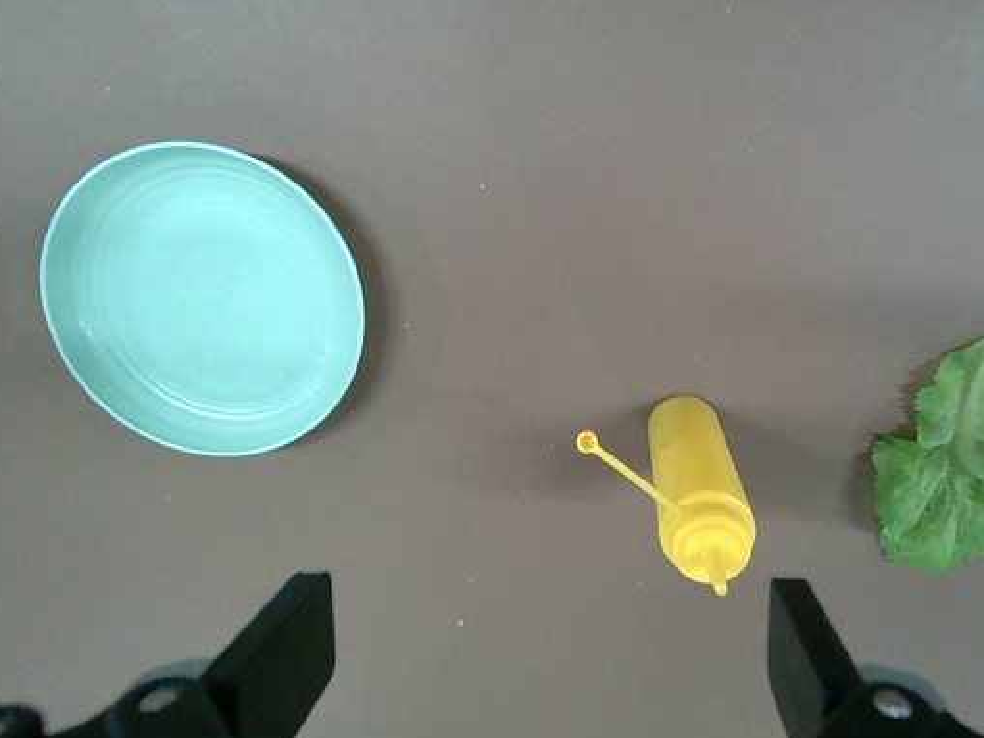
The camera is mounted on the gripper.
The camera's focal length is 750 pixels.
1. From the camera's view, which side of the yellow squeeze bottle at (706, 521) should you push, left or right, to slide it toward the leaf?
left
2. If this photo were rotated a full 360 degrees, would the leaf end up to the left or right of the yellow squeeze bottle at (706, 521)?
right
3. Which side of the image centre is crowded by the mint-green plate at (202, 291), right or left?
left
